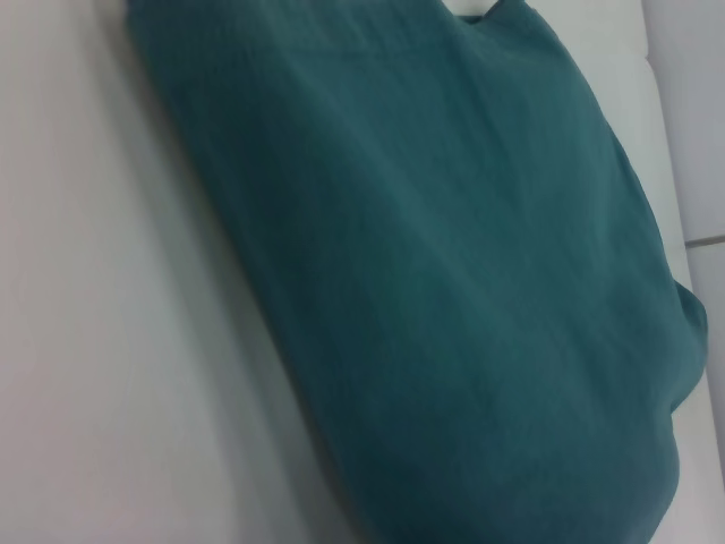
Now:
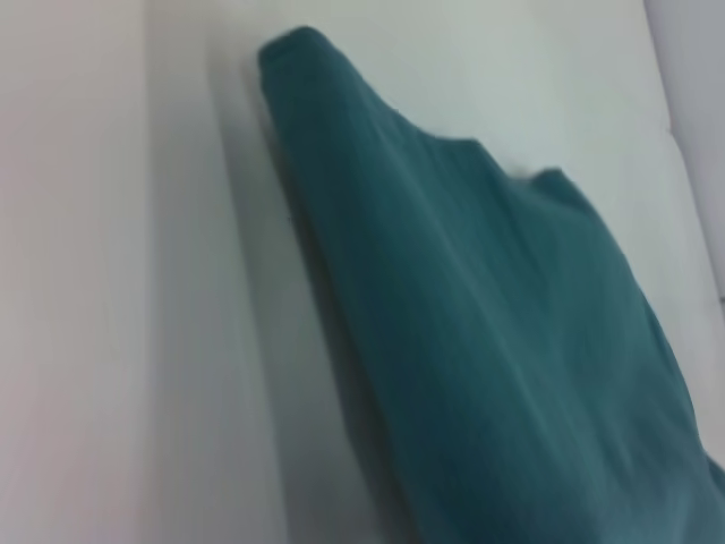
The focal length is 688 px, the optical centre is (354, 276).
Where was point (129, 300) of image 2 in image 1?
out of view
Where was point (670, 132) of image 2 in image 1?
[645, 55]
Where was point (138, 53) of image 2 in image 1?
out of view
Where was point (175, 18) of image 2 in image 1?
out of view
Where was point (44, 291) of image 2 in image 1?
out of view
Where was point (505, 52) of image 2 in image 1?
out of view
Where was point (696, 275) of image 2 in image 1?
[661, 217]
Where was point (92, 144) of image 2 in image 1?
out of view
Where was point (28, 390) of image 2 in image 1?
out of view
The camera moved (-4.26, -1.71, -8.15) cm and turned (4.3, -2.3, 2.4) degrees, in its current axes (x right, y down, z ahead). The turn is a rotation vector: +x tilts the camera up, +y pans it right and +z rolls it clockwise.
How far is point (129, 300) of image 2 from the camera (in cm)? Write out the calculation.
In image 1: out of view, so can't triangulate
Depth by eye ≈ 17.6 cm
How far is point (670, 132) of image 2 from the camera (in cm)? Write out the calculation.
In image 1: (645, 55)
Lens distortion: small
Corrected for the turn = (645, 55) rotated by (-4.3, 2.3, -2.4) degrees = (663, 95)
Parallax in y = 95 − 132 = -37 px
Pixels from centre = 95 − 276 = -181 px
Depth = (focal length × move down − pixels from centre × move ahead) ÷ parallax = (688 × (-1.71) − (-181) × (-8.15)) ÷ (-37) = (-1176.48 − 1475.15) ÷ (-37) = -2651.63 ÷ (-37) = 71.7 cm
